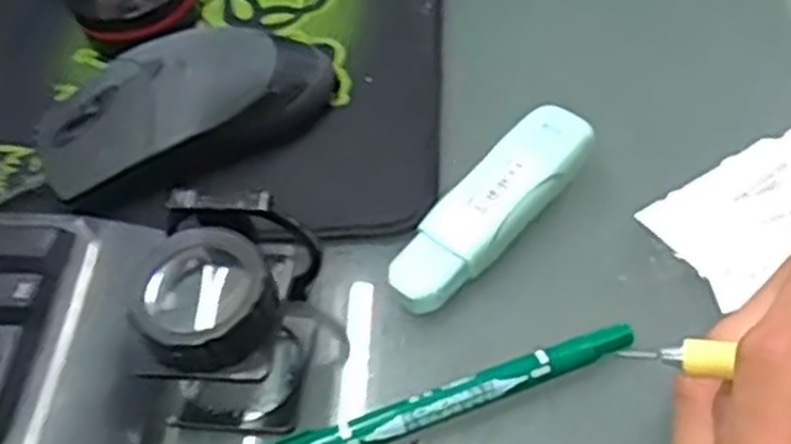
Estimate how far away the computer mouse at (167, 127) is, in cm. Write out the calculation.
Endpoints: (40, 164), (327, 54)
Physical span ≈ 11.6 cm
Apparent span = √((327 - 40)² + (164 - 54)²) = 307 px
Focal length ≈ 890 px
Depth = focal length × physical span / apparent span = 890 × 11.6 / 307 = 33.6 cm
